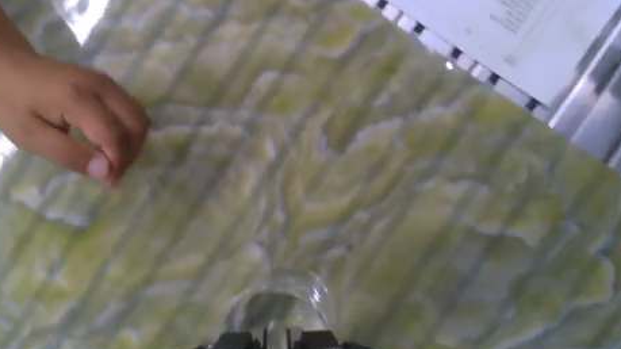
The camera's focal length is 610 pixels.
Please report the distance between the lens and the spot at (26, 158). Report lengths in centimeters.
57.1 cm
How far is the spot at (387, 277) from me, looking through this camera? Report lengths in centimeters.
55.5 cm
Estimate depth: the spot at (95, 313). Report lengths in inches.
21.9 in
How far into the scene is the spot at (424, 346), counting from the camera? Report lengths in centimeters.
54.9 cm
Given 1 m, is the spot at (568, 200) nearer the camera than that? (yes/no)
Yes
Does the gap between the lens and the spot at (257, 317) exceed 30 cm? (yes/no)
Yes
